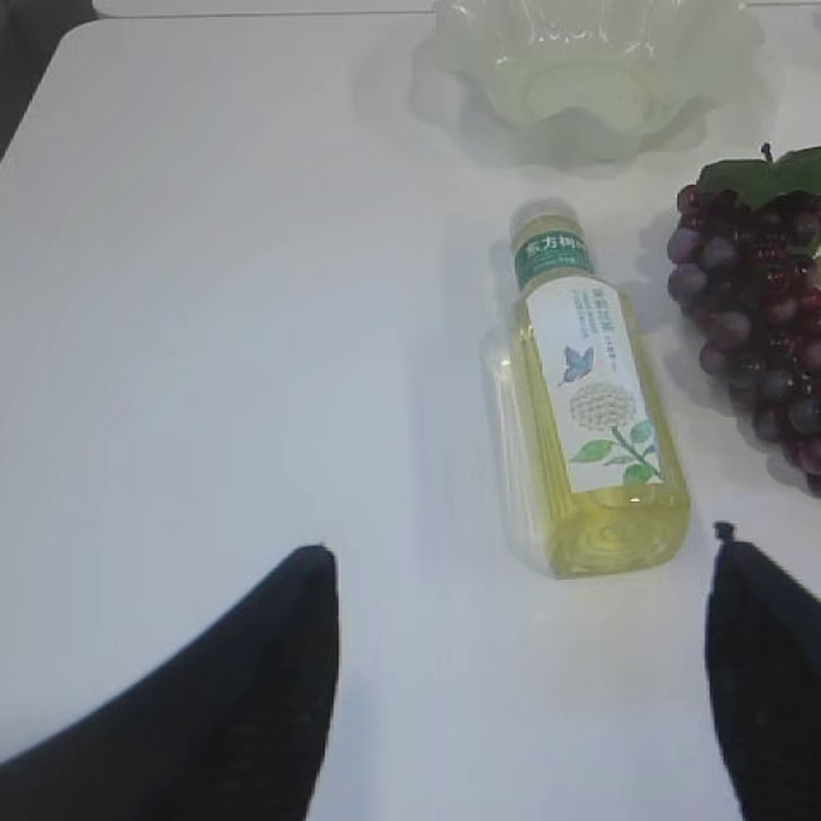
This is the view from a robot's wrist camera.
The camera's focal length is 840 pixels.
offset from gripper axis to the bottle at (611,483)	Right by 3.8 centimeters and down by 8.6 centimeters
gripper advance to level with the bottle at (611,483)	20.0 centimeters
